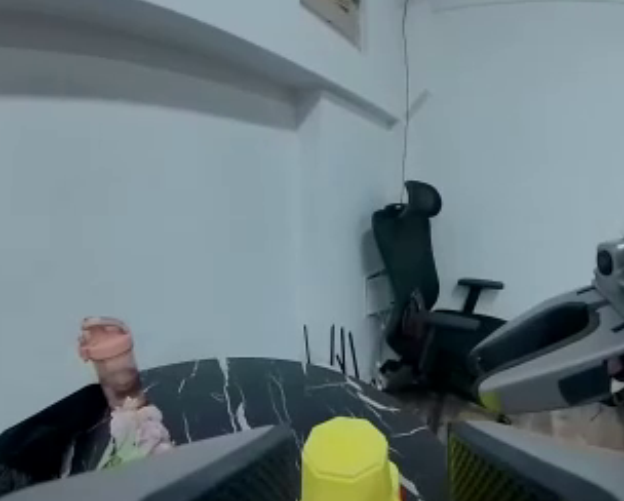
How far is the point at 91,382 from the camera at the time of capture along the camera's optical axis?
59.2 cm

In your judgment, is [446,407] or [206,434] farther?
[446,407]

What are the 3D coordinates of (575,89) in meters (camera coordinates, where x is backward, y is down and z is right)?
(-1.059, -0.803, 1.201)

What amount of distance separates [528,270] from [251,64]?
4.929 ft

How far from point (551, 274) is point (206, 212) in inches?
61.09

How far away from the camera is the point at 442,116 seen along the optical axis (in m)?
1.446

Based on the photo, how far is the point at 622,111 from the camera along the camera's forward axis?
3.106ft

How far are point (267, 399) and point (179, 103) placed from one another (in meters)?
0.727

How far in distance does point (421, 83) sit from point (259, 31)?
1.080 meters

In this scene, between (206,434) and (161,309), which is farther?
(161,309)

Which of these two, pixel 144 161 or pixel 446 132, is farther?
pixel 446 132

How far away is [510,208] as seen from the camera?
4.390 feet

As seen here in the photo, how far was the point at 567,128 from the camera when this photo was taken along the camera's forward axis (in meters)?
1.119

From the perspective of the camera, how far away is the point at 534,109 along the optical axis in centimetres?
119.1

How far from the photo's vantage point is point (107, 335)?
49.9 cm

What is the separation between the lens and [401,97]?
150.1 centimetres

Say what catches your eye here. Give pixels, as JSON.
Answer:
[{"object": "yellow cup", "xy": [345, 481]}]

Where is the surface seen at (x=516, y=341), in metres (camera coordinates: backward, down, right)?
(-0.193, 0.068, 0.151)
